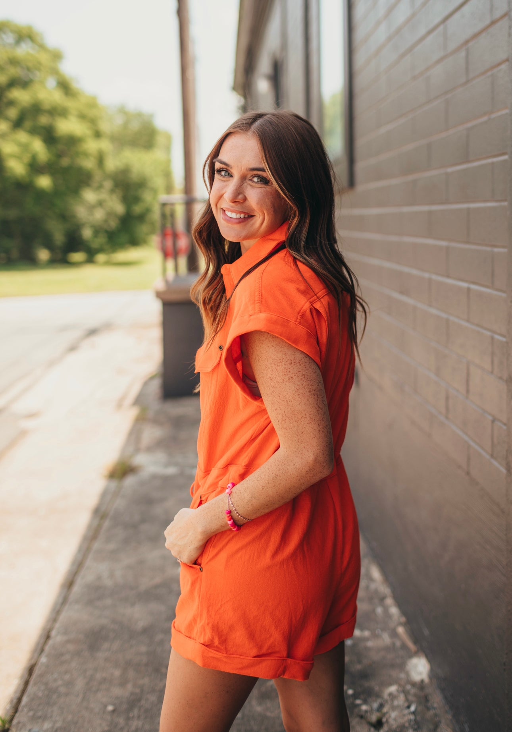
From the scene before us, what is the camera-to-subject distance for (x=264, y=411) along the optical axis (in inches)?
55.0

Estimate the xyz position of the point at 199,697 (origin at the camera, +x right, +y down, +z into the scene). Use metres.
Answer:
(-0.12, 0.73, 1.45)

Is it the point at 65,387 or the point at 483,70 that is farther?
the point at 65,387

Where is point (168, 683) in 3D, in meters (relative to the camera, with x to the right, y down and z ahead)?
(-0.20, 0.73, 1.51)

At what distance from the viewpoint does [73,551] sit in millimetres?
3871

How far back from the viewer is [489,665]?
205 cm

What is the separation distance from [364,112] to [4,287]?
20268 mm

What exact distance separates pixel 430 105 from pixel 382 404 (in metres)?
1.52

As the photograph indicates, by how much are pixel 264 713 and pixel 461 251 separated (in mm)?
1859

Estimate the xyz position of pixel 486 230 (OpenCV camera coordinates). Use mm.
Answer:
(693, -407, 1989)

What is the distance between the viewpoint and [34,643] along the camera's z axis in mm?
2971

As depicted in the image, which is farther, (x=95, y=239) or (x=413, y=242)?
(x=95, y=239)

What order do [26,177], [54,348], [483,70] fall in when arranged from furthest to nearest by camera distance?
[26,177] → [54,348] → [483,70]

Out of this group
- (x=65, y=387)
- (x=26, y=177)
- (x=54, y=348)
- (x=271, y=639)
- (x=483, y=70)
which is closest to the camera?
(x=271, y=639)

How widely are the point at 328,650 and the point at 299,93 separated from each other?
582 centimetres

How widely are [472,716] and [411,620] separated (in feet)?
2.54

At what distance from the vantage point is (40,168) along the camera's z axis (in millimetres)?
34156

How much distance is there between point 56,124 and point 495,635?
36.3 m

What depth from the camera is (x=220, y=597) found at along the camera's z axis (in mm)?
1406

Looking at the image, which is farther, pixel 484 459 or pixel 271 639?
pixel 484 459

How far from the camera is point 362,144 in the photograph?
3.84 m

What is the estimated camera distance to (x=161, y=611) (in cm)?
319

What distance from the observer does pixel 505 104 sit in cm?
183
